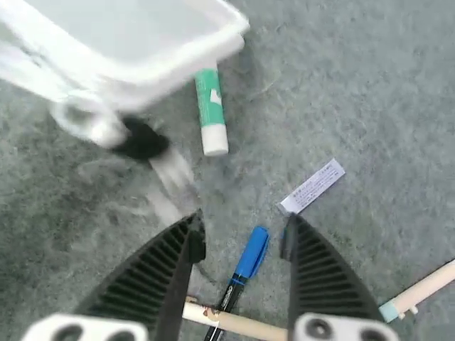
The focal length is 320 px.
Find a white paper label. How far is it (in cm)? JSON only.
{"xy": [311, 186], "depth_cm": 26.6}
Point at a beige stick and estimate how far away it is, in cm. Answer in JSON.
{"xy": [235, 325], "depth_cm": 22.0}
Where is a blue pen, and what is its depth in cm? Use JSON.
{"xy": [248, 259], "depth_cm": 24.2}
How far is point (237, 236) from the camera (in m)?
0.252
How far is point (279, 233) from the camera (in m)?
0.257
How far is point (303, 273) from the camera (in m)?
0.097
